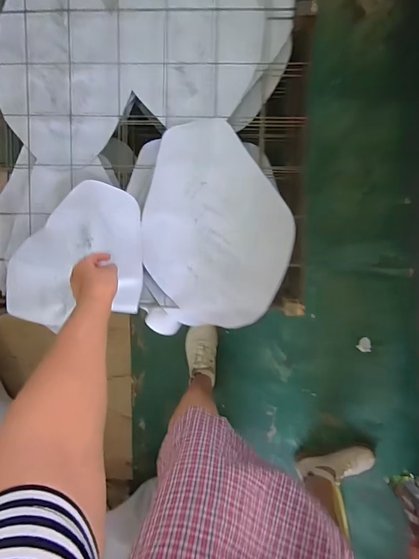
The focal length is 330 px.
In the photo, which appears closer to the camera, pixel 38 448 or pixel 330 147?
pixel 38 448

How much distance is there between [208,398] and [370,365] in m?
0.533

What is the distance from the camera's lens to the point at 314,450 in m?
1.030

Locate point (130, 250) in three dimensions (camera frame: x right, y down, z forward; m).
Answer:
(-0.162, -0.061, 0.699)

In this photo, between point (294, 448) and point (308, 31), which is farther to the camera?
point (294, 448)

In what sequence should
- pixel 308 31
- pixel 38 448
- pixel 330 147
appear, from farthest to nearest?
pixel 330 147 → pixel 308 31 → pixel 38 448

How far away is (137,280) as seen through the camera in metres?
0.703

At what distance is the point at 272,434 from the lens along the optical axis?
1044 millimetres

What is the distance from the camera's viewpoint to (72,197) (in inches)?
27.75

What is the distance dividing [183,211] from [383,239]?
585 mm

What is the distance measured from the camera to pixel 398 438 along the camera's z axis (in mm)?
1009

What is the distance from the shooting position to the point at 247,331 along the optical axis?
101.0 cm

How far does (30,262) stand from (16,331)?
54.8cm

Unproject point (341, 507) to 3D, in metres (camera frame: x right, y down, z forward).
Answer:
(0.411, 0.704, 1.019)

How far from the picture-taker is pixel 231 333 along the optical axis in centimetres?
102.1

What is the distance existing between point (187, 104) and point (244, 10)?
20.9cm

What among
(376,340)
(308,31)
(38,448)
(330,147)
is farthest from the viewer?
(376,340)

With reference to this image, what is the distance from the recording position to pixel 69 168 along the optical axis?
2.352 ft

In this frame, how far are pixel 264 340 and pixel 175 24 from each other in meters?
0.809

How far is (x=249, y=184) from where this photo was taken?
67.7 centimetres

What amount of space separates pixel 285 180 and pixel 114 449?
96.0cm

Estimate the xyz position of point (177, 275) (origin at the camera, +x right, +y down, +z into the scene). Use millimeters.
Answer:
(-65, -9, 710)

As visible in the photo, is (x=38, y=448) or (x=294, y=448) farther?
(x=294, y=448)
